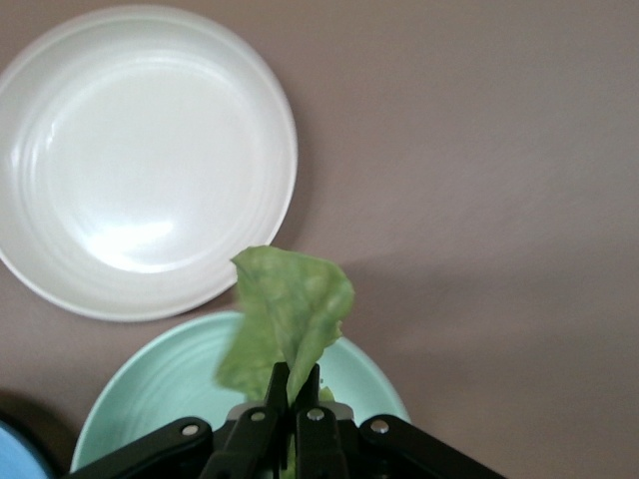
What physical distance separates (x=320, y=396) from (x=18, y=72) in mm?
260

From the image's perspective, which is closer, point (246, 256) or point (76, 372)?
point (246, 256)

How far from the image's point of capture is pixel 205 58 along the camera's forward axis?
250 mm

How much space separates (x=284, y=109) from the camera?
24.2 cm

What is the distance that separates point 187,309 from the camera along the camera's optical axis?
0.728ft

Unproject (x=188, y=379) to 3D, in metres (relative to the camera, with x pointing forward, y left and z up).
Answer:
(0.229, 0.080, -0.083)

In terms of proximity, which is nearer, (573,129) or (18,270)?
(18,270)

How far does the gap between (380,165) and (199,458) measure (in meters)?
0.207

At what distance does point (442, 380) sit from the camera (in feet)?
0.821

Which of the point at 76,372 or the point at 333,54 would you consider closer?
the point at 76,372

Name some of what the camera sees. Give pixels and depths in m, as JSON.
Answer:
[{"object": "lettuce", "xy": [290, 319], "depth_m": 0.157}, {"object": "mint plate", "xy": [160, 399], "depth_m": 0.226}]

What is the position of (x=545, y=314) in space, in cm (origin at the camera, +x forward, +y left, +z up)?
(25.7, -15.0, -5.0)

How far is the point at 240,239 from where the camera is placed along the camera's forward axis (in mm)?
239

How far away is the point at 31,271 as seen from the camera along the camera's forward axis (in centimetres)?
22.1

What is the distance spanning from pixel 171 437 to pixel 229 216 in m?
0.158

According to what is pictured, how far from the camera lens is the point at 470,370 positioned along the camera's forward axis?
25.1 cm

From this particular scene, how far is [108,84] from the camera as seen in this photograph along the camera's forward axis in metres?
0.250

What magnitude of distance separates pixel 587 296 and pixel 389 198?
0.150 metres
